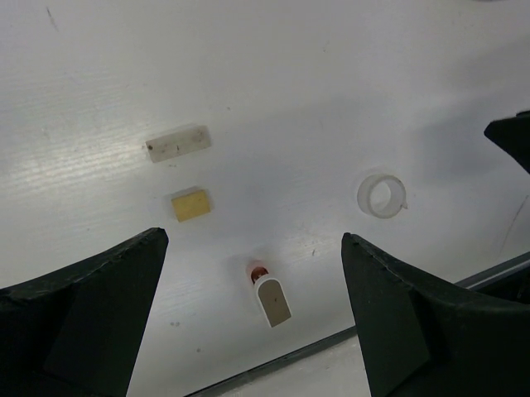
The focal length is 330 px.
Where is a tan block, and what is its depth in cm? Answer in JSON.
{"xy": [191, 204], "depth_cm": 30.7}
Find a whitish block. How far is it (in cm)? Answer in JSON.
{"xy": [177, 142], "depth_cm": 30.1}
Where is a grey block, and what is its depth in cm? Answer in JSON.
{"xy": [272, 298], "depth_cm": 31.8}
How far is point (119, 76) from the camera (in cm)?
28.3
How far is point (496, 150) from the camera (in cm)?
42.3
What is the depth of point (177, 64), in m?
0.295
